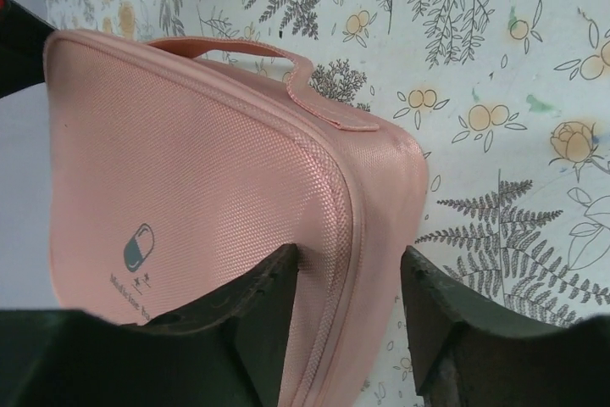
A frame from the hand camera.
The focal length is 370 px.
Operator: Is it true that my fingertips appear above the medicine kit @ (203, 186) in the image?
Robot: no
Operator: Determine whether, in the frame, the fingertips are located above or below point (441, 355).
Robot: above
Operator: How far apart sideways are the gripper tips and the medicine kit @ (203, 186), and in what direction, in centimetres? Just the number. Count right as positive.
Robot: -6.6
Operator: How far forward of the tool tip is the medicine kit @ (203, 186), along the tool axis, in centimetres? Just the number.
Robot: 3.3
